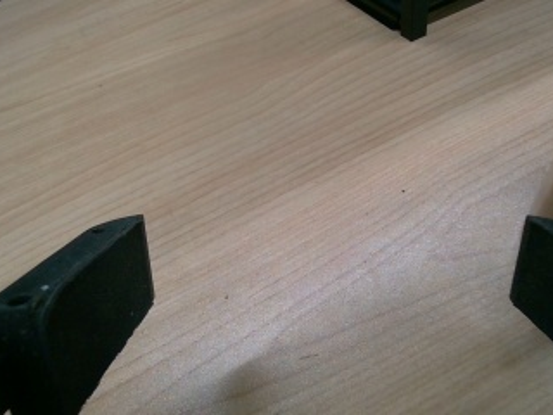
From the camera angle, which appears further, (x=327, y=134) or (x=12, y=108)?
(x=12, y=108)

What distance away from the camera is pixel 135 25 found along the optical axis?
25.4cm

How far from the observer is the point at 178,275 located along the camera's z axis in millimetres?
121

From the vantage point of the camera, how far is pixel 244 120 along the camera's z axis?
16.8 centimetres

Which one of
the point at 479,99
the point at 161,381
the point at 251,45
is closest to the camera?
the point at 161,381

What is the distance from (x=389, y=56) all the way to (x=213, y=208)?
113 mm

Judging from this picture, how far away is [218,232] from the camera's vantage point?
12.9cm

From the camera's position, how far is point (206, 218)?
13.5 centimetres

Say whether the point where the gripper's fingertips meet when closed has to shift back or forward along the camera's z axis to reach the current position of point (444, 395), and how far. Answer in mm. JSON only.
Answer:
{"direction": "back", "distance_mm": 28}

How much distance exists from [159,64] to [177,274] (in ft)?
0.465

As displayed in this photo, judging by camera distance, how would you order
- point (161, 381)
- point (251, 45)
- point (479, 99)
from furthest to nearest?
point (251, 45) → point (479, 99) → point (161, 381)

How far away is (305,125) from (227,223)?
0.183 ft

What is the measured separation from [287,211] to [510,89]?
0.336 ft

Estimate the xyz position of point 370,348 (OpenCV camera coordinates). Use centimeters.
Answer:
(2.4, 3.6, 9.5)

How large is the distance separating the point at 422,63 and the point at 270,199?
0.324 feet

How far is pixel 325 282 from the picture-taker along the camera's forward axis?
10.9 cm

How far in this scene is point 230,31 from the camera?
223 millimetres

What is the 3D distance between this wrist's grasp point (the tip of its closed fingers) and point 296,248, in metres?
0.011

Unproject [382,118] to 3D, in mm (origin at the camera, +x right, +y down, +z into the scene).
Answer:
(43, -36, 150)

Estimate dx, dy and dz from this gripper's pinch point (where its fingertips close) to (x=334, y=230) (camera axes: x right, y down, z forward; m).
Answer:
(0.004, 0.000, 0.007)

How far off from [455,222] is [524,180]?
0.093 feet

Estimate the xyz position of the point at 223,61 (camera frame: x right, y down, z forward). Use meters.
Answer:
(-0.028, -0.079, 0.204)

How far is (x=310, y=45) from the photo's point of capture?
19.7 cm

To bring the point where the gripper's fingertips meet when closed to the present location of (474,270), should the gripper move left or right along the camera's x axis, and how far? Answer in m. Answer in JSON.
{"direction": "right", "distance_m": 0.040}

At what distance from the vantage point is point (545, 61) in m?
0.150

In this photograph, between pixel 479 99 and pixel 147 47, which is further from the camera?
pixel 147 47
